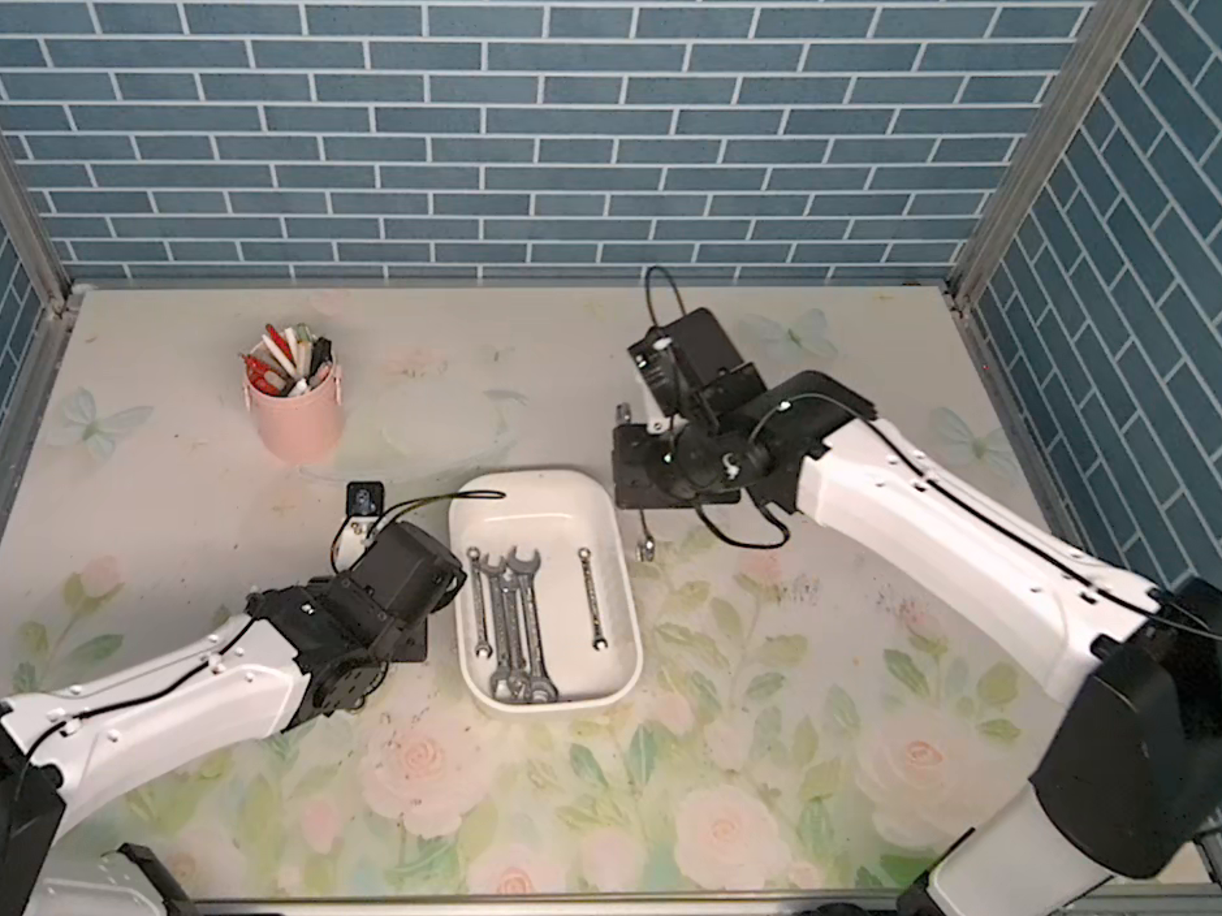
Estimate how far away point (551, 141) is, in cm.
109.9
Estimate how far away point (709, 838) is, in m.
0.820
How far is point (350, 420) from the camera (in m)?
1.095
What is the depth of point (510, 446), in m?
1.078
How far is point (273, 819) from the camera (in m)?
0.826
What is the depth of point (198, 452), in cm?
106.8
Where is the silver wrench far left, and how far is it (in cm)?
(599, 639), 92.9 cm
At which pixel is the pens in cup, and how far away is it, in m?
(292, 359), 1.031 m
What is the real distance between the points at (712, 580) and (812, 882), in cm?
27.9
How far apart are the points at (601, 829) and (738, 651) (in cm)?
21.7
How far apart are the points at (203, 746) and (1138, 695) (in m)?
0.470
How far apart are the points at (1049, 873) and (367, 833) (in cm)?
51.4
